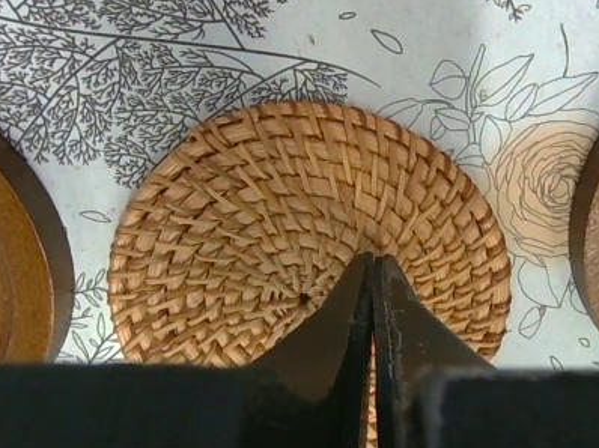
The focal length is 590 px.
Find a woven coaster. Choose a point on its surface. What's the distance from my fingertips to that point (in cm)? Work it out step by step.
Where the fingertips would meet: pixel (374, 269), depth ≈ 14.9 cm
Woven coaster: pixel (240, 233), depth ≈ 15.0 cm
Forward = object depth - fingertip depth = 15.0 - 14.9 = 0.1 cm
Right of the fingertips ≈ -3.4 cm
Down from the fingertips ≈ -0.9 cm
Straight-line distance = √(forward² + right² + down²) = √(0.1² + (-3.4)² + (-0.9)²) = 3.5 cm
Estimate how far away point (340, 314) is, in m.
0.101
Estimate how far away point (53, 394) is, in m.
0.033
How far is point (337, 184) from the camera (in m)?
0.147
